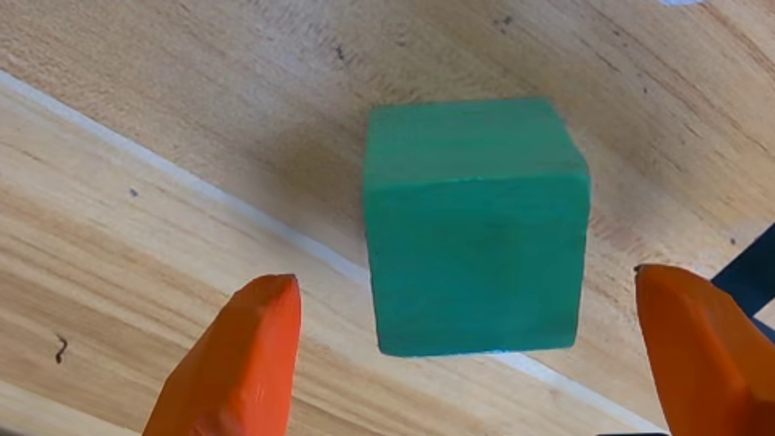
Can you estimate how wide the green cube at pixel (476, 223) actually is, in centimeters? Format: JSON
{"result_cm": 4}
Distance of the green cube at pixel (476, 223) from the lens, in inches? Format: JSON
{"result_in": 4}
